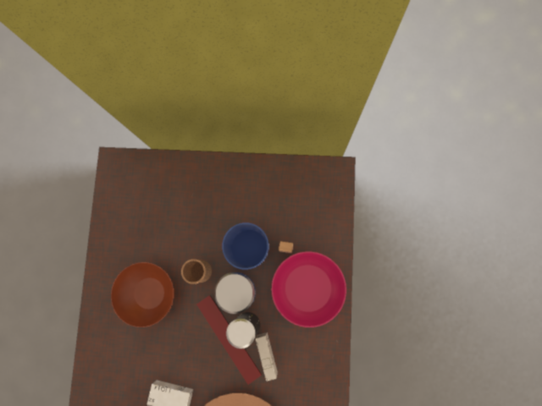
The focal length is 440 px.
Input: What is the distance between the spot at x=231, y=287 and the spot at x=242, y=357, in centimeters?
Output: 15.0 cm
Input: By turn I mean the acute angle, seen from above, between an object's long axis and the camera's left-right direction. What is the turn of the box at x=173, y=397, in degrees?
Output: 12 deg
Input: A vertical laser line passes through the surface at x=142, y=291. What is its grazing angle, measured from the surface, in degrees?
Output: 90 deg
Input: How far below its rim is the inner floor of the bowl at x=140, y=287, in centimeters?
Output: 4.3 cm
